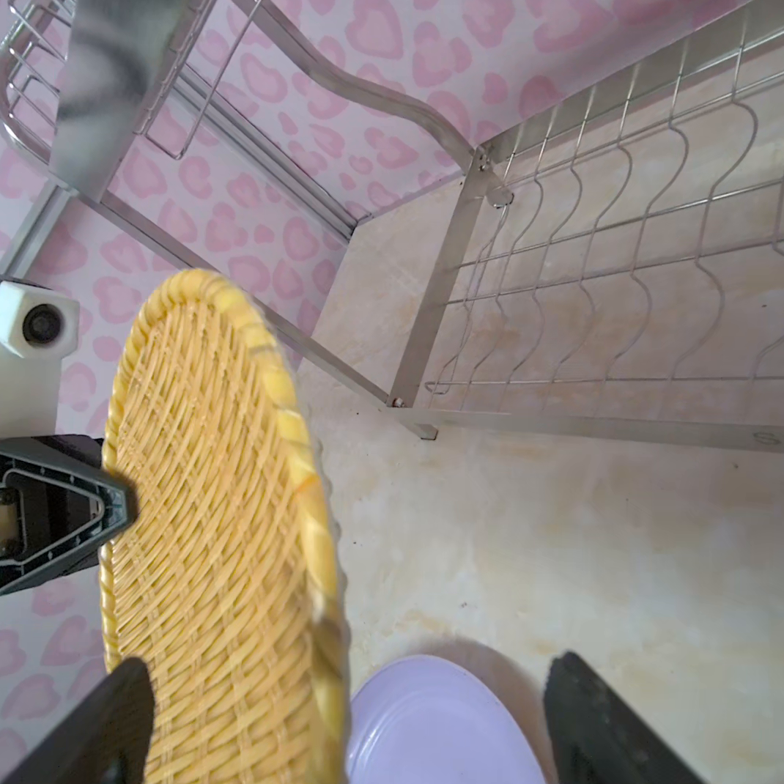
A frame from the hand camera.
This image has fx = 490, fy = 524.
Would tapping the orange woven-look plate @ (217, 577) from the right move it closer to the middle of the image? No
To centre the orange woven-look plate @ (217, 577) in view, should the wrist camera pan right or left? Left
